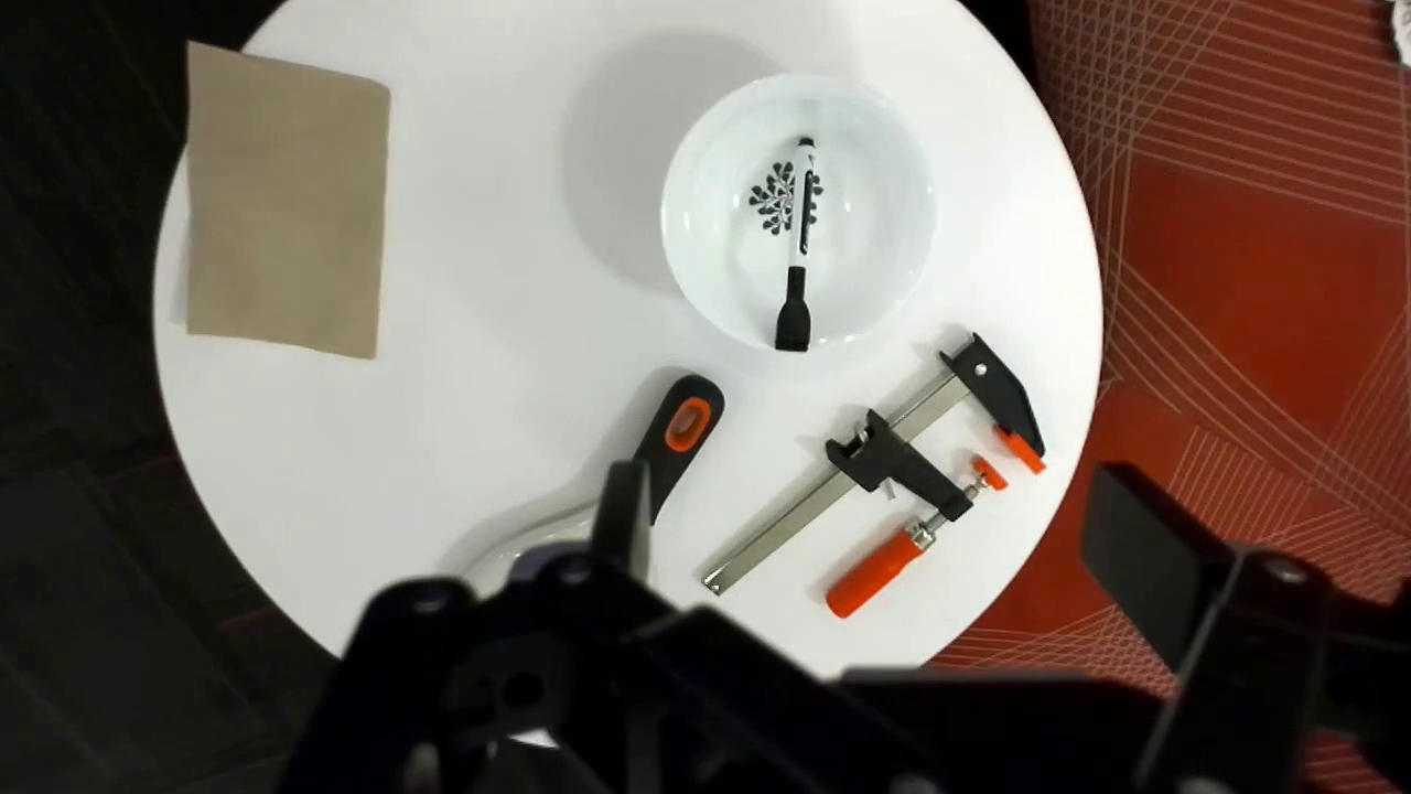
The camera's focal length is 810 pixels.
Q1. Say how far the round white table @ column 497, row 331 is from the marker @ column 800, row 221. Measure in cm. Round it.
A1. Around 20 cm.

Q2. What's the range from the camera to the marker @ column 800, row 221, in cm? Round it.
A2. Around 48 cm.

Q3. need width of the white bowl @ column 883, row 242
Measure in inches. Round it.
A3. Around 6 in.

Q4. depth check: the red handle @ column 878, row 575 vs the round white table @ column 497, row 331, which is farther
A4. The red handle.

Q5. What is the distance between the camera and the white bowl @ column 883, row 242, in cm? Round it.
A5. Around 48 cm.

